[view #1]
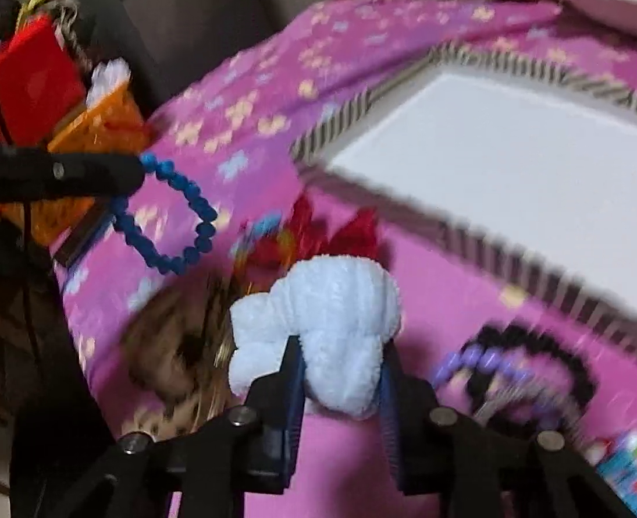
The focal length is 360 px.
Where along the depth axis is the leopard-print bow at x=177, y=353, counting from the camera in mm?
201
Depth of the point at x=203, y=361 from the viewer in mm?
198
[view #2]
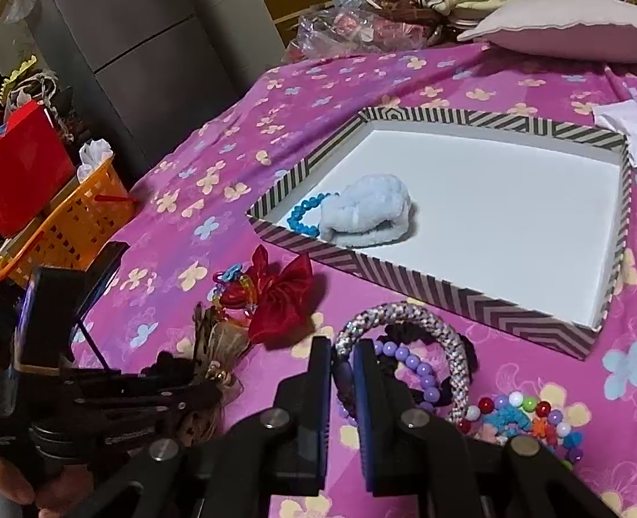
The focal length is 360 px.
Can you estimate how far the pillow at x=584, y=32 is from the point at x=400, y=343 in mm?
517
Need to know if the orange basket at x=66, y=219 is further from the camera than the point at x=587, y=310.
Yes.
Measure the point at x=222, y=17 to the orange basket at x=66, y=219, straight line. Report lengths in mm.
1524
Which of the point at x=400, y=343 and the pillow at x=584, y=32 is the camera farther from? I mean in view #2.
pillow at x=584, y=32
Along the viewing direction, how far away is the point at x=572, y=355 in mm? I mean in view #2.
172
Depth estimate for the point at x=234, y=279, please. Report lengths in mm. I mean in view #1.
241
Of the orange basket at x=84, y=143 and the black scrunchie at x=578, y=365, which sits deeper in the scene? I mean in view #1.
orange basket
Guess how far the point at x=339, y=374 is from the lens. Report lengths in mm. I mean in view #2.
121
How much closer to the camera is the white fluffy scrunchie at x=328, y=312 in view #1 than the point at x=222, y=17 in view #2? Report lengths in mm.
1366
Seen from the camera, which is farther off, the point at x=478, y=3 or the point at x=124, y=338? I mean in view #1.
point at x=478, y=3
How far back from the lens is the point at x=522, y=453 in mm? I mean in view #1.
65
